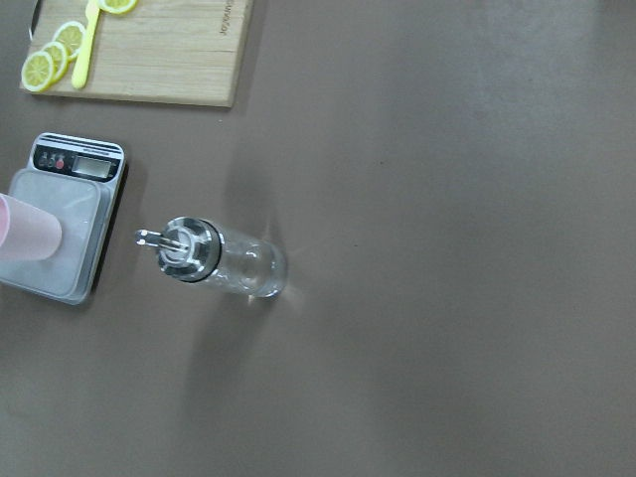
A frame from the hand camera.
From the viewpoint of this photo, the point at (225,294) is 526 mm away.
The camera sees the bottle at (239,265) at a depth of 402 mm.
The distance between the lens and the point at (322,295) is 496 mm.
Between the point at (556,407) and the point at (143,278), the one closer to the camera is the point at (556,407).
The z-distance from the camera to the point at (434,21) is 518 mm.
